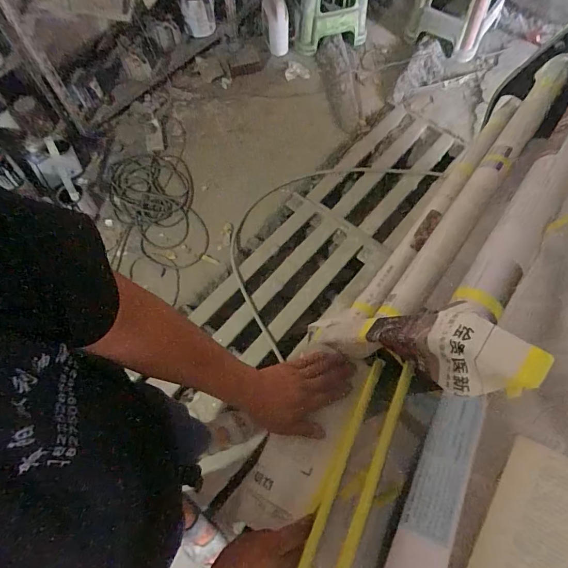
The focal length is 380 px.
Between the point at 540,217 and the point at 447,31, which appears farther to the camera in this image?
the point at 447,31

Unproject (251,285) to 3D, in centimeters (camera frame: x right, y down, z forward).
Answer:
(-13.1, 0.5, 153.0)

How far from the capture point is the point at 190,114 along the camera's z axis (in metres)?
1.857

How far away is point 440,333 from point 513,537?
0.574 ft

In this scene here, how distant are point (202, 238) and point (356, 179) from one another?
2.437ft

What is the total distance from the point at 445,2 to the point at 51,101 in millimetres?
2170

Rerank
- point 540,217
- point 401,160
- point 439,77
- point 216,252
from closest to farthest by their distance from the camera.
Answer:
point 540,217, point 216,252, point 401,160, point 439,77

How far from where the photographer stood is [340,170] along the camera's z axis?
1.723m

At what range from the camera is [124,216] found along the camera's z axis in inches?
65.78

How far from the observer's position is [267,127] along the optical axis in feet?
6.219

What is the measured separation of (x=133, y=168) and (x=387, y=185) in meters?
1.180

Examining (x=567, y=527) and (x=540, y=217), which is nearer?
(x=567, y=527)

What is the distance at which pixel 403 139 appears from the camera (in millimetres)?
1847

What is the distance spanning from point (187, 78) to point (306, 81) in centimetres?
61.6

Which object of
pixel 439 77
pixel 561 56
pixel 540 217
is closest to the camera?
pixel 540 217

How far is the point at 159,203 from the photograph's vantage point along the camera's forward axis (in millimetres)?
1687

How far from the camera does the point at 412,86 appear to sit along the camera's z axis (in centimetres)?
191.8

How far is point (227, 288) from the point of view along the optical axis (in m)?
1.537

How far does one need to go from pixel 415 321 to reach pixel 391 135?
5.571 feet

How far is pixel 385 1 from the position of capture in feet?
7.589

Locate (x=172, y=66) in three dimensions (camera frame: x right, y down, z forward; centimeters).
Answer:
(-55.9, -108.7, 188.9)

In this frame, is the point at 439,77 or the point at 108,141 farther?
the point at 439,77

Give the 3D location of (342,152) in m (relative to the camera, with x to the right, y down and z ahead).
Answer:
(0.271, -0.616, 1.761)
